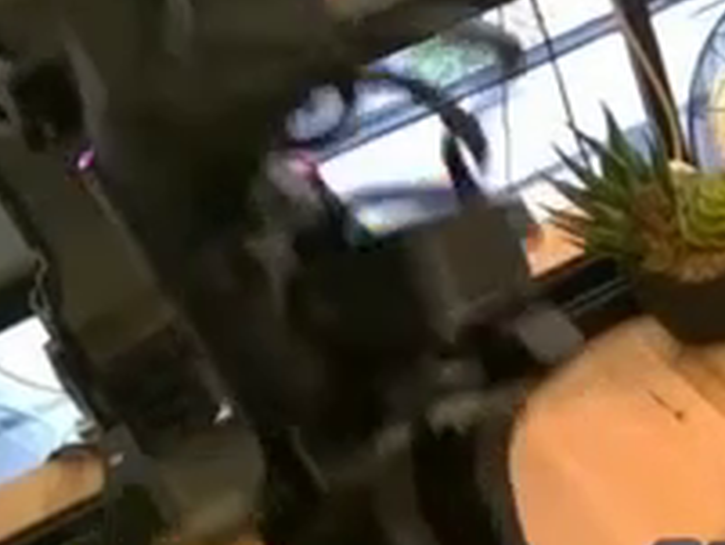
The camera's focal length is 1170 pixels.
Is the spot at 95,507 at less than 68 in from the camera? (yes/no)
Yes
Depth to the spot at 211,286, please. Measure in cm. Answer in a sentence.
The z-distance from the camera to the spot at 211,286 is 35 cm.
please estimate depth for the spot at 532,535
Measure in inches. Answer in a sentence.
In this image, the depth of the spot at 532,535 is roughly 23 in.
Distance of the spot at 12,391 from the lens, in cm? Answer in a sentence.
The spot at 12,391 appears at a camera distance of 328 cm.
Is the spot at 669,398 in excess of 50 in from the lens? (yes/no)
No
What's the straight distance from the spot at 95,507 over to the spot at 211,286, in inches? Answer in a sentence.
The estimated distance from the spot at 211,286 to the spot at 95,507 is 18 in.
